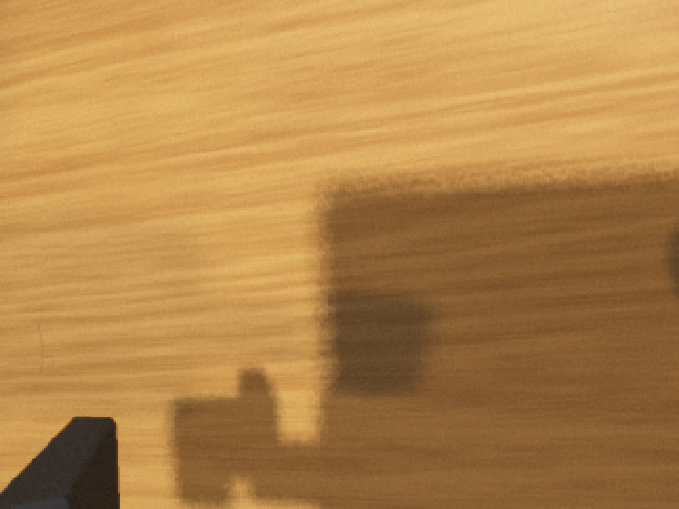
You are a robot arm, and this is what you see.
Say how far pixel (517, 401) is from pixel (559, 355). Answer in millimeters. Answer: Around 15mm, point to point.
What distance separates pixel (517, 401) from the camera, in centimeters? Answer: Somewhere near 18.5cm.
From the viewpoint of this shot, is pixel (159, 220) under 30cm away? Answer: yep
